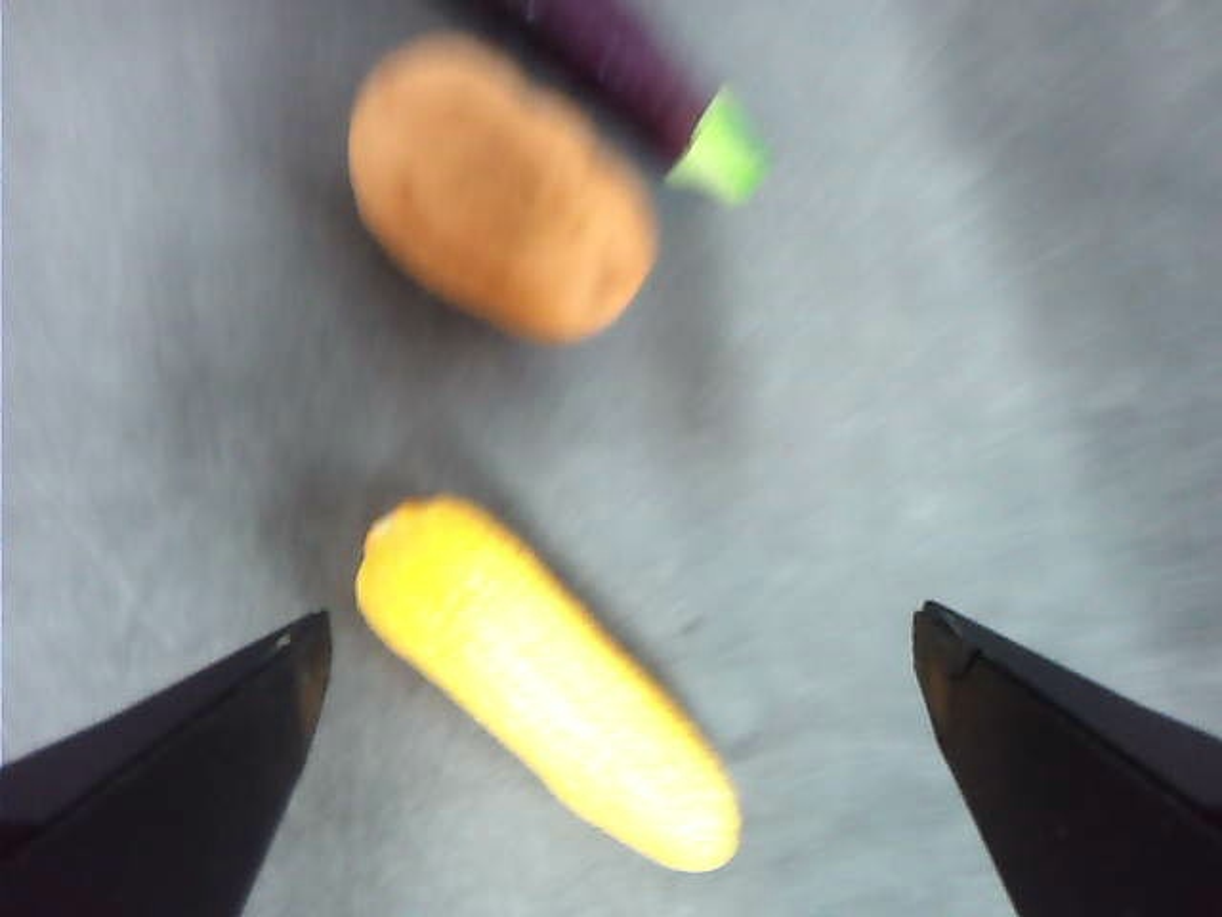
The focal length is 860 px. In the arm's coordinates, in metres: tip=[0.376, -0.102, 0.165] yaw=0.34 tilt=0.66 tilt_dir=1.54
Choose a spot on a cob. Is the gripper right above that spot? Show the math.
Cob: pixel (550, 681)
Going straight down, the gripper lands at: (518, 655)
Error right in the image ~ 0.009 m
Error up in the image ~ -0.007 m
Image right, in the arm's axes = (cos(yaw), sin(yaw)) = (cos(0.34), sin(0.34)) = (0.943, 0.333)
Image up, in the arm's axes = (-sin(yaw), cos(yaw)) = (-0.333, 0.943)
Move = error right * image right + error up * image up = 0.009 * (0.943, 0.333) + (-0.007) * (-0.333, 0.943) = (0.011, -0.004) m
New position = tip + move = (0.376, -0.102) + (0.011, -0.004) = (0.387, -0.106) m
Distance to move = sqrt(0.011**2 + (-0.004)**2) = 0.012 m
Lined up (within 0.02 m)? 0.012 < 0.02, so yes
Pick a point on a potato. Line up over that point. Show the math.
Potato: pixel (501, 188)
Going straight down, the gripper lands at: (518, 655)
Error right in the image ~ -0.011 m
Error up in the image ~ 0.127 m
Image right, in the arm's axes = (cos(yaw), sin(yaw)) = (cos(0.34), sin(0.34)) = (0.943, 0.333)
Image up, in the arm's axes = (-sin(yaw), cos(yaw)) = (-0.333, 0.943)
Move = error right * image right + error up * image up = -0.011 * (0.943, 0.333) + 0.127 * (-0.333, 0.943) = (-0.053, 0.116) m
New position = tip + move = (0.376, -0.102) + (-0.053, 0.116) = (0.323, 0.014) m
Distance to move = sqrt((-0.053)**2 + 0.116**2) = 0.128 m
Lined up before the move (within 0.02 m)? 0.128 >= 0.02, so no
